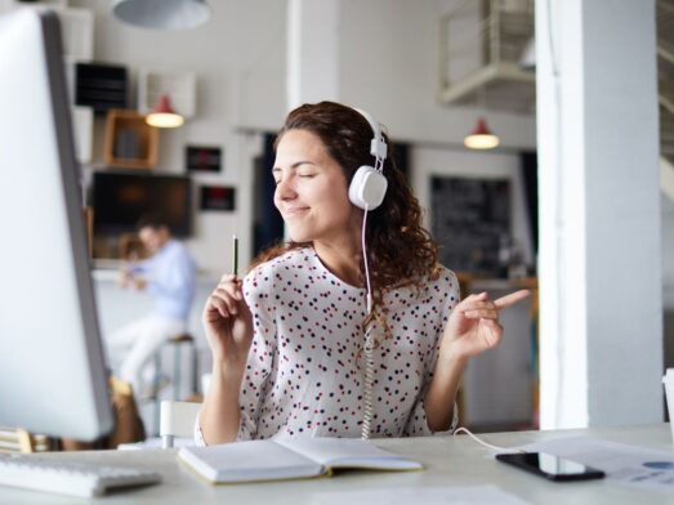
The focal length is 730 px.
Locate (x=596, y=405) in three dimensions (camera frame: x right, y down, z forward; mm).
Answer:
(689, 406, 1954)

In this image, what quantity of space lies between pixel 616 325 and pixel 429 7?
588 centimetres

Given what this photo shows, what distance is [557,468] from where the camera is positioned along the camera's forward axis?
951 millimetres

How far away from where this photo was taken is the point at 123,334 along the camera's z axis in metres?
5.58

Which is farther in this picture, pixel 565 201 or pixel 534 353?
pixel 534 353

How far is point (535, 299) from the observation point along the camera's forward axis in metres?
5.96

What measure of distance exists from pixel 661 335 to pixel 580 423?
1.11 ft

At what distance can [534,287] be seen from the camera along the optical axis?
6004 mm

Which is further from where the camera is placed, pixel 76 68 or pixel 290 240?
pixel 76 68

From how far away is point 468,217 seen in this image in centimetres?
737

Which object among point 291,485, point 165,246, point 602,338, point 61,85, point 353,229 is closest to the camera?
point 61,85

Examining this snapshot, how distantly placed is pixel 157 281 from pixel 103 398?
16.1 feet

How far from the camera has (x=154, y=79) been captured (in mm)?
6383

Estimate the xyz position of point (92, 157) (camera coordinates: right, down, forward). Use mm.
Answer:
(-2058, -796, 6166)

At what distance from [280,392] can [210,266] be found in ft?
17.1

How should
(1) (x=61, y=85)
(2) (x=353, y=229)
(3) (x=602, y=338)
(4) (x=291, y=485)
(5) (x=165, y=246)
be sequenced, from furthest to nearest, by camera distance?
(5) (x=165, y=246) → (3) (x=602, y=338) → (2) (x=353, y=229) → (4) (x=291, y=485) → (1) (x=61, y=85)

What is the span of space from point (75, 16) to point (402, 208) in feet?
17.5

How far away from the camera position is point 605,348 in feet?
6.47

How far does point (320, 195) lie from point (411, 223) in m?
0.33

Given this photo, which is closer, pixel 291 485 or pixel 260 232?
pixel 291 485

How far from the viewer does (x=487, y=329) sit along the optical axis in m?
1.37

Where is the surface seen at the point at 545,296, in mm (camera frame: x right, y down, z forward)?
(602, 128, 2121)

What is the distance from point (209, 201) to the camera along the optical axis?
6556 mm
